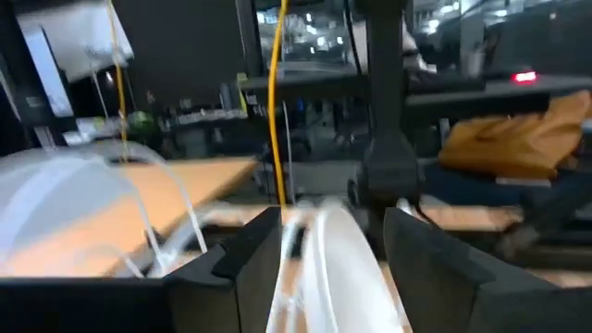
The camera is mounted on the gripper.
In this photo, does the spot at pixel (x=116, y=240) lie less than 1 m from the point the shot was taken from?
a. No
b. Yes
Answer:
b.
Checking: how far is the spot at pixel (x=526, y=141) from my camera right now?
a. 1.134 m
b. 2.351 m
Answer:
a.
Tell me the distance from the viewpoint to the spot at pixel (x=162, y=57).
a. 2.297 m
b. 4.084 m
Answer:
a.
Report the depth value at the spot at pixel (x=183, y=41).
a. 1.378 m
b. 3.684 m
c. 6.024 m
d. 2.254 m
Answer:
d.
Could you check which is nearer to the camera, the spot at pixel (x=517, y=31) or the spot at pixel (x=27, y=109)?
a. the spot at pixel (x=27, y=109)
b. the spot at pixel (x=517, y=31)
Answer:
b.
Camera-to-spot at pixel (x=392, y=64) range?
a. 0.362 m
b. 0.197 m
c. 0.107 m
Answer:
a.
Judging from the image, how far is the spot at pixel (x=392, y=64) from the spot at pixel (x=116, y=240)?
a. 0.318 m
b. 2.415 m
c. 1.229 m
d. 0.625 m
Answer:
d.
